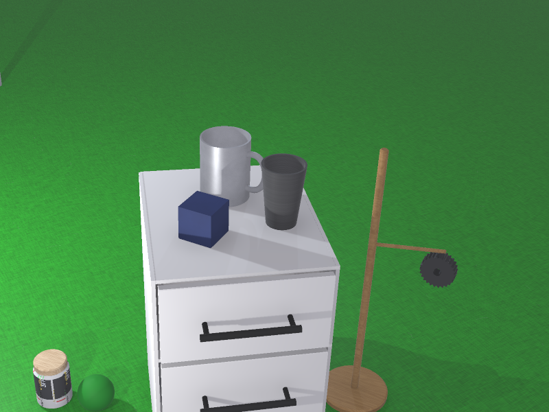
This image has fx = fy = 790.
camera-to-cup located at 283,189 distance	1.16 meters
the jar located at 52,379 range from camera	1.41 meters
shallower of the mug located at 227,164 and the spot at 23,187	The mug located at 227,164
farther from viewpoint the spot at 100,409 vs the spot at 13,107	The spot at 13,107
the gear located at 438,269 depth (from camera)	1.34 meters
